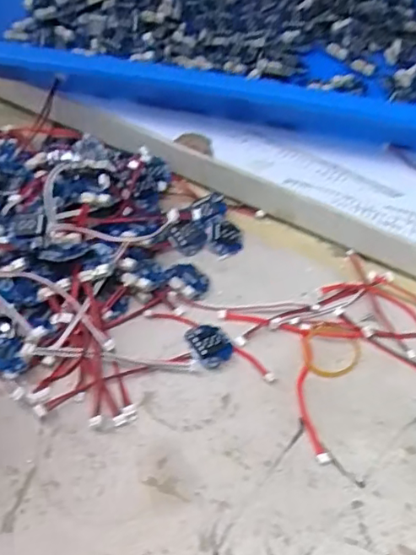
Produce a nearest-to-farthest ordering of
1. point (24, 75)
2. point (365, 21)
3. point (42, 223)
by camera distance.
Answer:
1. point (42, 223)
2. point (24, 75)
3. point (365, 21)

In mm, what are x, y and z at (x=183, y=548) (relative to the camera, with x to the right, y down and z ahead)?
(-11, 120, 236)

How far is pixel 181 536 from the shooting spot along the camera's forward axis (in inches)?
9.45

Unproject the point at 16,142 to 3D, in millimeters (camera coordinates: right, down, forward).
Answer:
(-138, -96, 438)

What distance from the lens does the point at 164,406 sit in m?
0.288

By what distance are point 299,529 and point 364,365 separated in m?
0.102

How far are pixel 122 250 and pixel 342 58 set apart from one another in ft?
0.844

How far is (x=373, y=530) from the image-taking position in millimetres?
240

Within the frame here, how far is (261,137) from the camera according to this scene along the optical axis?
0.404 m

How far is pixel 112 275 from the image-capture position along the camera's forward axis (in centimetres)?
33.4

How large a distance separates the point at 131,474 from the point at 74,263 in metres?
0.124

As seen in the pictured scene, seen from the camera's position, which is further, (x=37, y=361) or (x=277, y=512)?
(x=37, y=361)

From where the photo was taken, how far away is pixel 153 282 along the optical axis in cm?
33.8

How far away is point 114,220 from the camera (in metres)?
0.354

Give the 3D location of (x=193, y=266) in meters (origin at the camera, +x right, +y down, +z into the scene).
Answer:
(-0.008, -0.005, 0.354)

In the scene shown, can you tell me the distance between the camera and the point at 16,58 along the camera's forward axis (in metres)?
0.406

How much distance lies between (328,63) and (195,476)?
34.1 cm

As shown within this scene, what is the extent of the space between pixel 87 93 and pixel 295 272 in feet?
0.683

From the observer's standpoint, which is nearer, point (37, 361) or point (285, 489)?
point (285, 489)

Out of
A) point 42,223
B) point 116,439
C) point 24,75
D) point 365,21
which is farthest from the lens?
point 365,21

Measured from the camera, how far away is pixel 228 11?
1.632ft

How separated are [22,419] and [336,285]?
19.2 centimetres

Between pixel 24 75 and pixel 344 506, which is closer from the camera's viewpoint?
pixel 344 506
